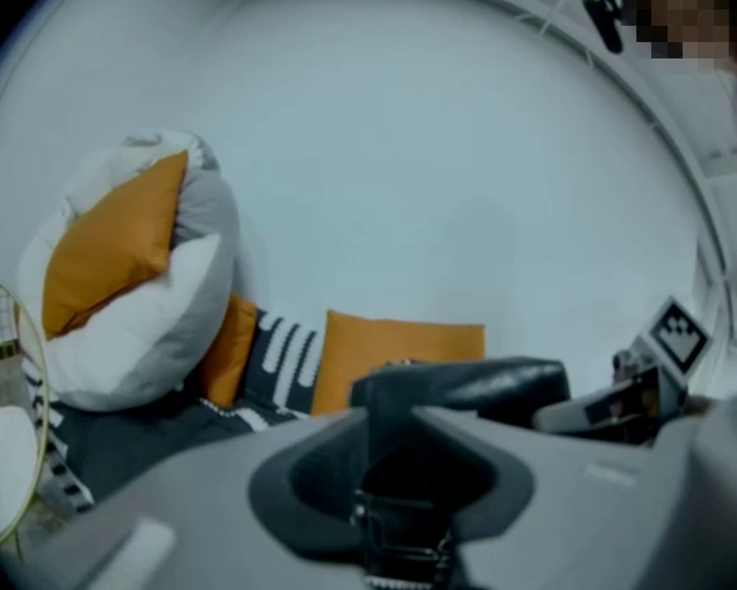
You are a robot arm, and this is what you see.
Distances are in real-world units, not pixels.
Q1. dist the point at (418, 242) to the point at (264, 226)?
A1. It comes to 532 millimetres.

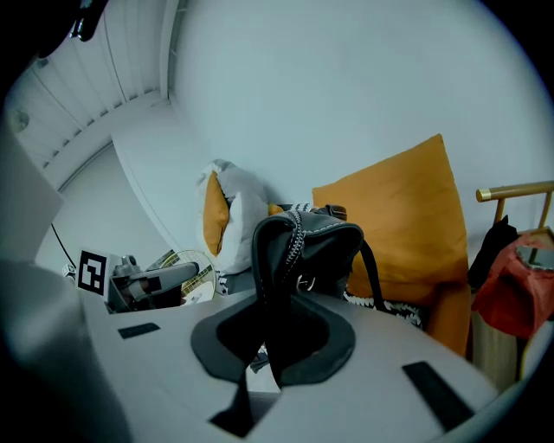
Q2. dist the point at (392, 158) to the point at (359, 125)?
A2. It comes to 154 millimetres.

